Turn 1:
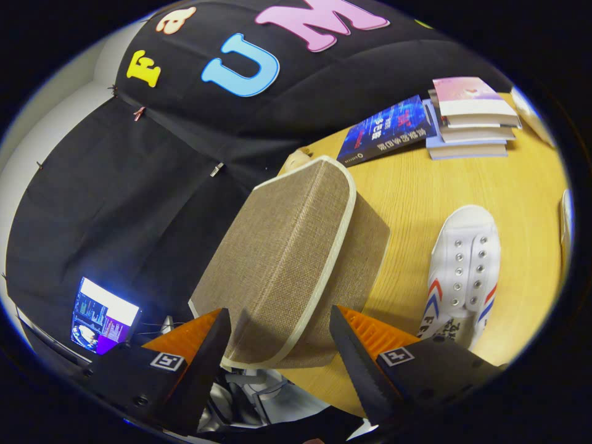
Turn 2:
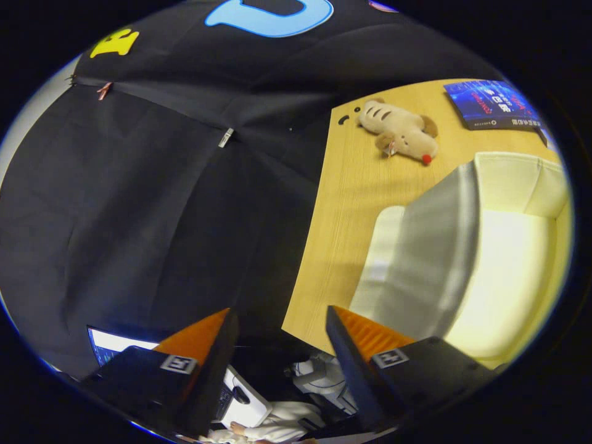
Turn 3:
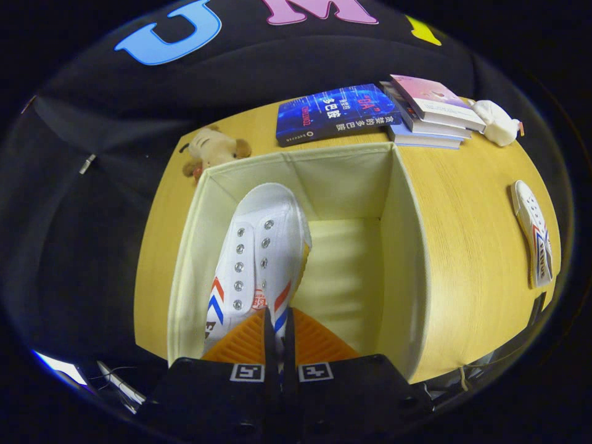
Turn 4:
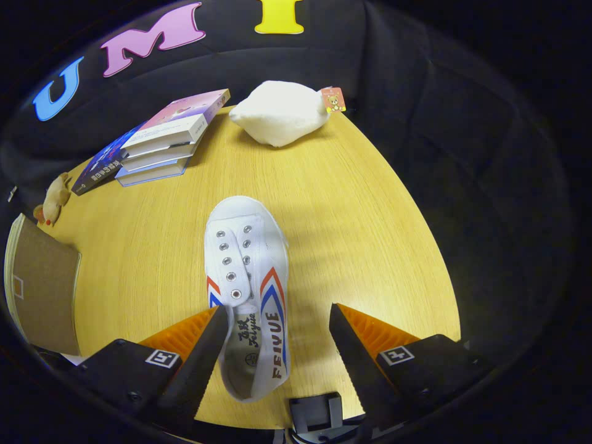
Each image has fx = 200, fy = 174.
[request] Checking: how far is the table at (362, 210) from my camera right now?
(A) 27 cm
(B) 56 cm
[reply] A
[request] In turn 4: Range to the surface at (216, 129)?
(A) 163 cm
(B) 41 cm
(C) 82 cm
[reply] B
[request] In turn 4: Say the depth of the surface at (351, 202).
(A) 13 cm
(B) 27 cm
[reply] B
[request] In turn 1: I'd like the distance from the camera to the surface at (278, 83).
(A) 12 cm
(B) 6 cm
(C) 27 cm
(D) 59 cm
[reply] D
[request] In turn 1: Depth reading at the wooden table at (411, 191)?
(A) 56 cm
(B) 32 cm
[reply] B
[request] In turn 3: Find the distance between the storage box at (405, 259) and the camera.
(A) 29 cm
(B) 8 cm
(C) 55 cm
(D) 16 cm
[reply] D
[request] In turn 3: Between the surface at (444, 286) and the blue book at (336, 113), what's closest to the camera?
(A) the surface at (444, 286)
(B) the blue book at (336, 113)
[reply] A
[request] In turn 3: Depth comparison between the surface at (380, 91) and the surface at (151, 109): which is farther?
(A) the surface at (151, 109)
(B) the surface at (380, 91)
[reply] A
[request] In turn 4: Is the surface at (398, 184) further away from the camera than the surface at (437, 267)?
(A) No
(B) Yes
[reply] B
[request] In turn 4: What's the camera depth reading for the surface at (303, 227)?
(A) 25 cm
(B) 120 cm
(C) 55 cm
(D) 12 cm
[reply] A
